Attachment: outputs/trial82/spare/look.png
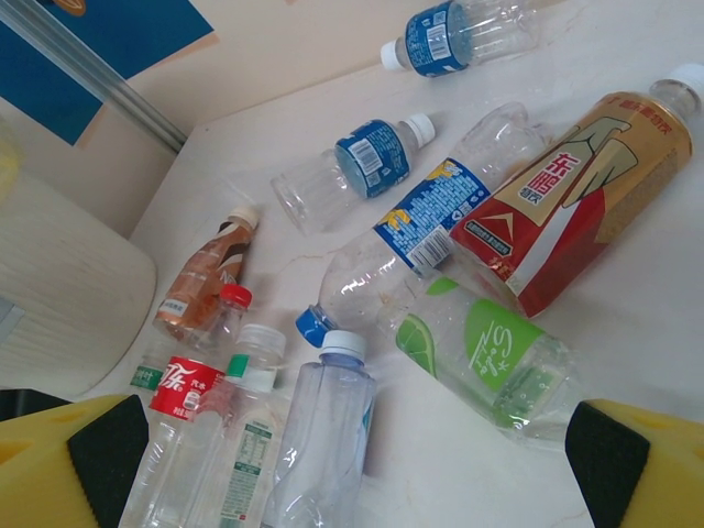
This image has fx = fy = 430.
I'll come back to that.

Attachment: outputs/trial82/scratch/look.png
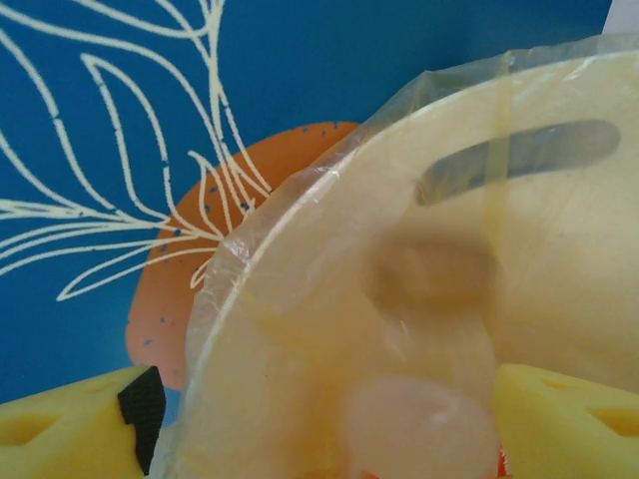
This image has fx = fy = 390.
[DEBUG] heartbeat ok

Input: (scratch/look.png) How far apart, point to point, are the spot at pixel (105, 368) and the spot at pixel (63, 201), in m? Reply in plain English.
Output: The estimated distance from the spot at pixel (63, 201) to the spot at pixel (105, 368) is 0.078 m.
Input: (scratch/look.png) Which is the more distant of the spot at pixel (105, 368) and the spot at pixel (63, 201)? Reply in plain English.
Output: As for the spot at pixel (105, 368) and the spot at pixel (63, 201), the farther away is the spot at pixel (105, 368).
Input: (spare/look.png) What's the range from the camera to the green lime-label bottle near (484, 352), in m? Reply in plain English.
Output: The estimated depth of the green lime-label bottle near (484, 352) from the camera is 0.229 m.
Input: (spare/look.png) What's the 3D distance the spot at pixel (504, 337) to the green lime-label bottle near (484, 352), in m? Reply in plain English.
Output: The actual distance between the spot at pixel (504, 337) and the green lime-label bottle near (484, 352) is close to 0.013 m.
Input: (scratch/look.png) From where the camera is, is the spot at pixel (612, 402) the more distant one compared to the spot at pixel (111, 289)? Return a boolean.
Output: false
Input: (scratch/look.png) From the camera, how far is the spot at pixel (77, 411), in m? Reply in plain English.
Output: The photo places the spot at pixel (77, 411) at a depth of 0.069 m.
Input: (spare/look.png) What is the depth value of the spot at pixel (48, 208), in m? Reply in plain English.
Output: The z-distance from the camera to the spot at pixel (48, 208) is 0.467 m.
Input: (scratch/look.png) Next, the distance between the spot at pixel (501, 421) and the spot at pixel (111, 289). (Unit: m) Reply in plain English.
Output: The vector from the spot at pixel (501, 421) to the spot at pixel (111, 289) has a length of 0.122 m.
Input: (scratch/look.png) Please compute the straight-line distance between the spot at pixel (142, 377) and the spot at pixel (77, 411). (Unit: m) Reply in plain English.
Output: Measured in 3D, the distance from the spot at pixel (142, 377) to the spot at pixel (77, 411) is 0.016 m.
